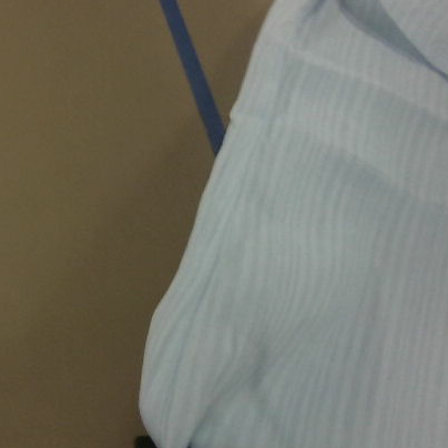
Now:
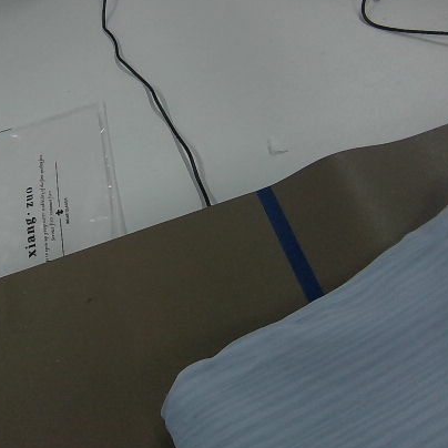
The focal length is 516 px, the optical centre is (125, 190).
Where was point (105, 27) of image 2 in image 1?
out of view
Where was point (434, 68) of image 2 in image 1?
out of view
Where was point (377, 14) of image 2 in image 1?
out of view
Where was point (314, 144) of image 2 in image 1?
out of view
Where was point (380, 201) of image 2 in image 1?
out of view
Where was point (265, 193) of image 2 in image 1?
out of view
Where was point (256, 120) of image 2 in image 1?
out of view
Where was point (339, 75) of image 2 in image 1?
out of view
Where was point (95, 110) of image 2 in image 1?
out of view
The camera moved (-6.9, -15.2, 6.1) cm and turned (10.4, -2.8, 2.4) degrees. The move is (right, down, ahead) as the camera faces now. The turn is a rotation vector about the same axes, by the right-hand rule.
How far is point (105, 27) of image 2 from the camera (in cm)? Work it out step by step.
Match in image 1: out of view, so can't triangulate
Estimated depth ≈ 66.5 cm
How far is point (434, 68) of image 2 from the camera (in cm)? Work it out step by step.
Match in image 1: out of view, so can't triangulate
Estimated depth ≈ 49.5 cm
